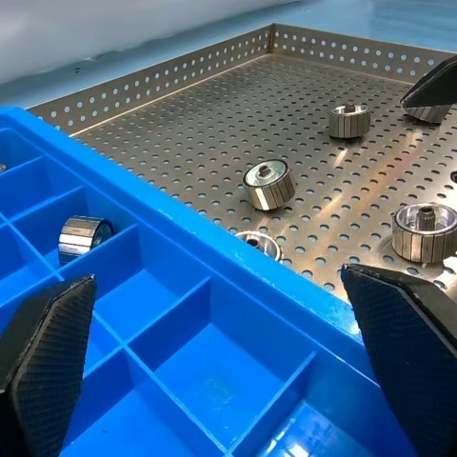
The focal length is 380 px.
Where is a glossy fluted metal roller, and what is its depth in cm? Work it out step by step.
Pixel: (425, 228)
Endpoints: (426, 204), (426, 262)
Span in pixels = 262 − 204 = 58 px
Real span ≈ 3.8 cm
Distance = focal length × real span / span in pixels = 380 × 3.8 / 58 = 24.9 cm
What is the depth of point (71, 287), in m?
0.088
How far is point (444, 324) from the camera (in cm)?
6.7
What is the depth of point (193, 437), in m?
0.138
